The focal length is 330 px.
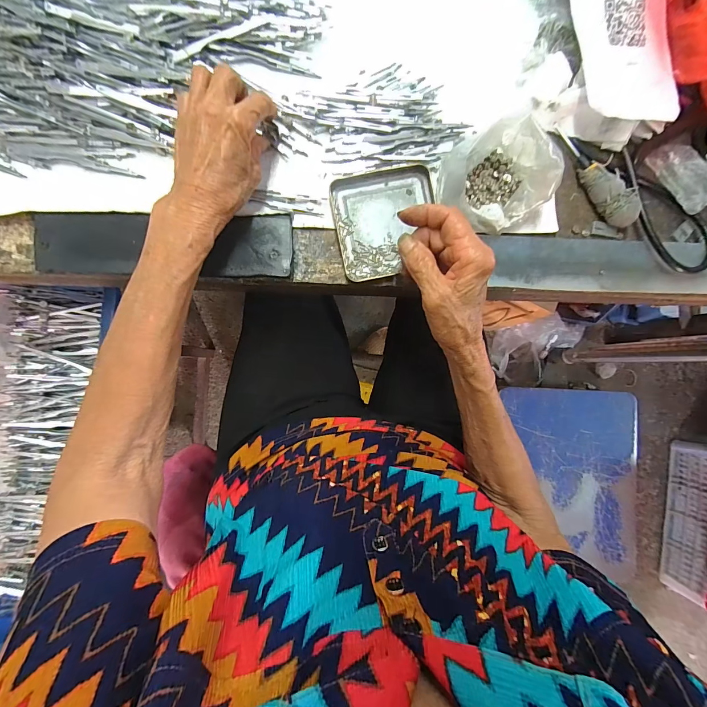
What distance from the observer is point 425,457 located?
333 mm

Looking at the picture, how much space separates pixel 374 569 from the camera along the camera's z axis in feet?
0.740

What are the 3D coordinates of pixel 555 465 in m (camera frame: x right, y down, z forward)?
(0.546, 0.304, 0.904)

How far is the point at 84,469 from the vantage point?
0.214 meters

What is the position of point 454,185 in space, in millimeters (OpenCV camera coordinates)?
(90, -149, 296)

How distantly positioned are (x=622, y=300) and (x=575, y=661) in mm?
355

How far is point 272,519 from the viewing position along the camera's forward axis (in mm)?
265

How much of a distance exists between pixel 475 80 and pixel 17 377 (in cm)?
59.7

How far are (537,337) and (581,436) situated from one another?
293 millimetres

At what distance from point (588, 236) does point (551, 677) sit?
0.371 meters

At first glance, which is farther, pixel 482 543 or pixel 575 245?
pixel 575 245

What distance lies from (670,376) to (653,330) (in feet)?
0.871

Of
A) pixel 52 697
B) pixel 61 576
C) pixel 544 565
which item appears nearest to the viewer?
pixel 52 697

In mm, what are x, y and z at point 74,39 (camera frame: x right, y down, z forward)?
(-234, -265, 281)

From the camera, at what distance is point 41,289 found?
1.340 ft

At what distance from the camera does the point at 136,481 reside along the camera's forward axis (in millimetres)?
228

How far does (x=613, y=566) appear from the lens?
2.944 feet

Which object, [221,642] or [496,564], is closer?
[221,642]

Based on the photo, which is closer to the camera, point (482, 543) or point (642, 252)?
point (482, 543)

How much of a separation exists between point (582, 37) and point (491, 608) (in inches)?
19.40

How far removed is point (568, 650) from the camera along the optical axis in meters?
0.190

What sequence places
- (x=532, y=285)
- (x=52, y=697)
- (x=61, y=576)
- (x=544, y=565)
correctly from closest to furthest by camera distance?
(x=52, y=697) < (x=61, y=576) < (x=544, y=565) < (x=532, y=285)

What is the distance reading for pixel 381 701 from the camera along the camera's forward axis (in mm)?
140
